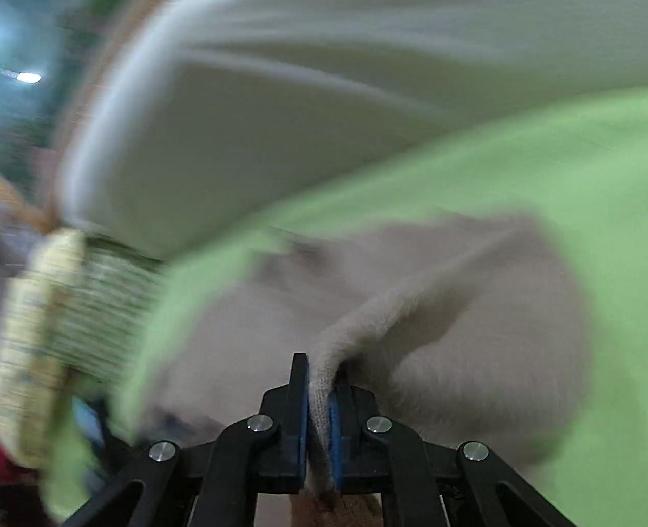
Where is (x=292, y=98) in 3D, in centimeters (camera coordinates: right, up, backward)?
(-3.8, 20.5, -35.8)

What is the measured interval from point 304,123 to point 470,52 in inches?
8.91

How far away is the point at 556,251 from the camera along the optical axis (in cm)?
24.1

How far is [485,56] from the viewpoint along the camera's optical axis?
27.7 cm

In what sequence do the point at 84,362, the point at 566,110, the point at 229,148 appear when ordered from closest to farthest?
the point at 566,110
the point at 229,148
the point at 84,362

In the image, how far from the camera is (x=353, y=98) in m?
0.350

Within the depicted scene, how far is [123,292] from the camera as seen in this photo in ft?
2.101

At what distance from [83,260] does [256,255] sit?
500 millimetres

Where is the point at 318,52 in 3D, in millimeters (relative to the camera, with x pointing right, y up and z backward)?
(-5, 244, -312)

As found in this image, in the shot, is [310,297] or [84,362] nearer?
[310,297]

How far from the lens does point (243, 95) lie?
14.17 inches

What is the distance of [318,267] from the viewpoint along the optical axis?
410mm

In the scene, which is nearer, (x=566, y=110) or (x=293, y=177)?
(x=566, y=110)

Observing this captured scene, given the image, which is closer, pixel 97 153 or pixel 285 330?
pixel 285 330

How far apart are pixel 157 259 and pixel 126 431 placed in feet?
1.313

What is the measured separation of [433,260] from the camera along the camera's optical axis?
311 millimetres

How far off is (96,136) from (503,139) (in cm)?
68.4

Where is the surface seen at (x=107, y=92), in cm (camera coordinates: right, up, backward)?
(-38.6, 31.8, -41.9)

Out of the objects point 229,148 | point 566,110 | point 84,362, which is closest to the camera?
point 566,110

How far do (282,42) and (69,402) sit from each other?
859 mm

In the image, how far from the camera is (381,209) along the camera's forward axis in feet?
1.360

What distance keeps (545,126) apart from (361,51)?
0.774 ft

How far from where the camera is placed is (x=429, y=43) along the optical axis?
0.934ft
